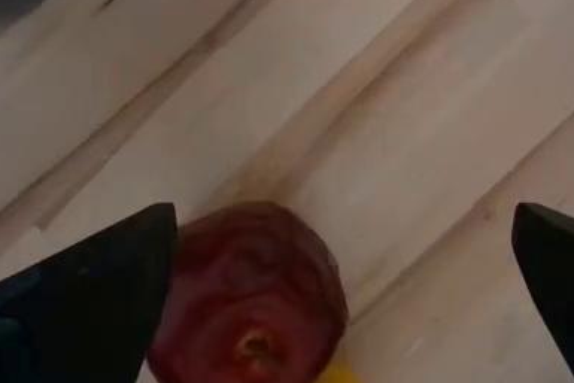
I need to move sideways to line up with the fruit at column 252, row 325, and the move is 1.1 inches left.
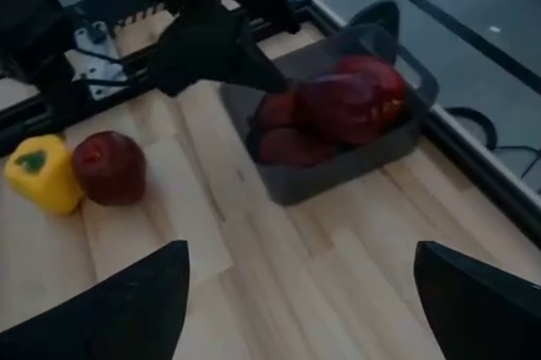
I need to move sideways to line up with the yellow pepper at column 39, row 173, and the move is 9.9 inches left.
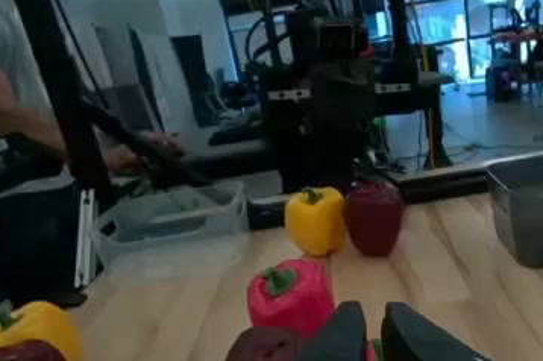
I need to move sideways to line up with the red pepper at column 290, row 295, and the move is 1.6 inches left.
